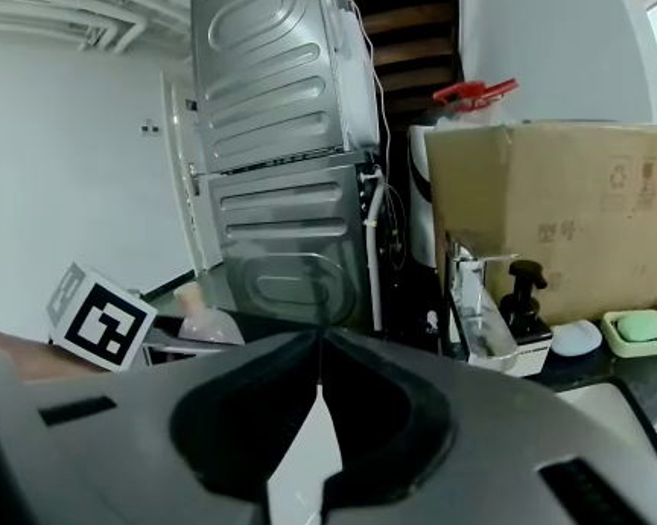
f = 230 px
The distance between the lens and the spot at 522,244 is 23.7 cm.
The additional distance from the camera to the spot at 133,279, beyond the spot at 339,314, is 88.3 cm.
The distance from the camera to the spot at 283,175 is 57.8 cm.
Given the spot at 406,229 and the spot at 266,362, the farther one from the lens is the spot at 406,229.
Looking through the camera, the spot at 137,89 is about 129.0 cm away.
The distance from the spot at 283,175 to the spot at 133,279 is 185.8 cm.
